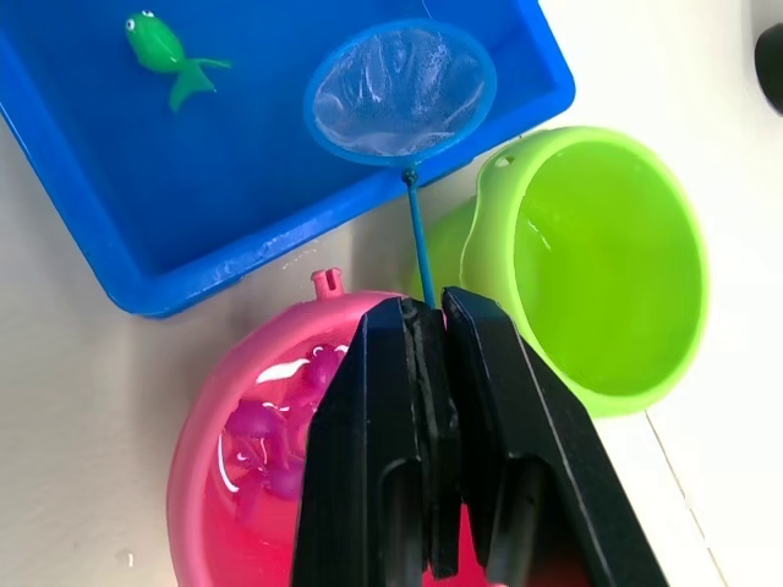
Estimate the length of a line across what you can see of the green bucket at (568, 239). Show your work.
Real size ≈ 11.9 cm
Edges: (482, 168), (697, 345)
Size in pixels = sqrt((697 - 482)^2 + (345 - 168)^2) = 278 px
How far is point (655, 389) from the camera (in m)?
0.192
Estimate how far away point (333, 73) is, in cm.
18.8
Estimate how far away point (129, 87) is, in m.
0.198
